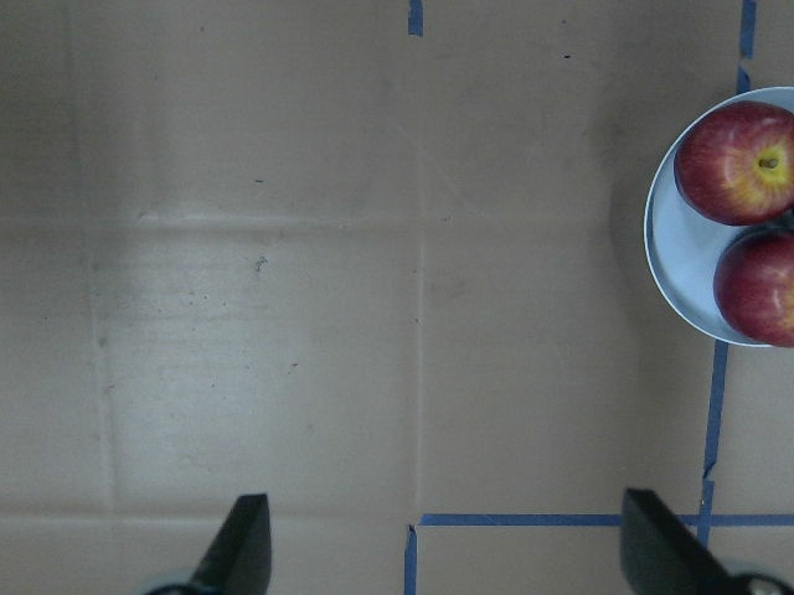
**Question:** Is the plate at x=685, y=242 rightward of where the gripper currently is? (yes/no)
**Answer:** yes

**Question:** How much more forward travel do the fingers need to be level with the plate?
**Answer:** ~26.5 centimetres

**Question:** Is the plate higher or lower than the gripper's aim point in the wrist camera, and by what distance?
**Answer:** up: 7.4 centimetres

